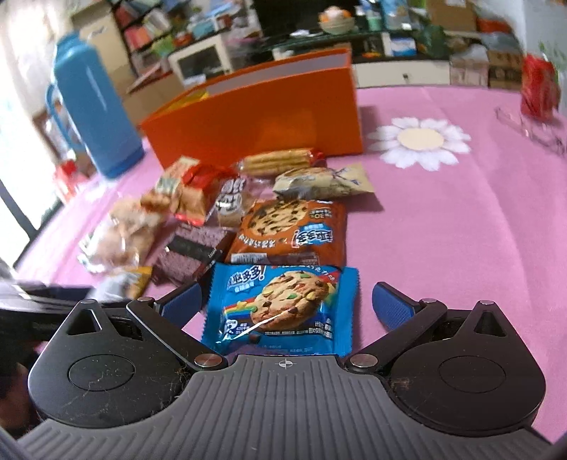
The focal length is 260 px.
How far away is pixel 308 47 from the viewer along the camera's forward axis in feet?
4.577

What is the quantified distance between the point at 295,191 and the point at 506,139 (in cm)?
29.3

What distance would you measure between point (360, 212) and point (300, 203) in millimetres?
53

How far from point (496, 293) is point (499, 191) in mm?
115

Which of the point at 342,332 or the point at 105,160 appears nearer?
the point at 342,332

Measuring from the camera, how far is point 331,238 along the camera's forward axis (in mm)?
182

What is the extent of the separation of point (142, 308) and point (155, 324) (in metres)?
0.014

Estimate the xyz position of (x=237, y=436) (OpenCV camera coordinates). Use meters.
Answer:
(-0.009, 0.038, 0.034)

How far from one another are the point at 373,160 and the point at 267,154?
0.115 m

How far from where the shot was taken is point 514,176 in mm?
199

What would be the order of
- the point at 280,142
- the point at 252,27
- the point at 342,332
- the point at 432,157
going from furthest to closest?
1. the point at 252,27
2. the point at 280,142
3. the point at 432,157
4. the point at 342,332

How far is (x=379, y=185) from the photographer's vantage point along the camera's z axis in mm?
241

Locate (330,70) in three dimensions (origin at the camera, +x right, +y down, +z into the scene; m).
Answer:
(0.040, -0.147, 0.226)

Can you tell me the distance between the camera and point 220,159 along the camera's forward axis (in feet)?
1.070

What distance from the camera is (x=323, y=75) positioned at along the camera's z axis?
0.230 meters

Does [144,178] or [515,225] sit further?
[144,178]

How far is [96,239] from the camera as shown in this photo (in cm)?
24.2

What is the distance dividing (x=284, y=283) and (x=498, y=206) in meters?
0.196

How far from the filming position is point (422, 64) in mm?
1156

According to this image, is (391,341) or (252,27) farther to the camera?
(252,27)

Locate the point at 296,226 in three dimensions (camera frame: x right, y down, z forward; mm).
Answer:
(5, 3, 191)

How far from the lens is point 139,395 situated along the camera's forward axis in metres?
0.040

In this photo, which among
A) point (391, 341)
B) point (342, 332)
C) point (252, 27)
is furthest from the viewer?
point (252, 27)
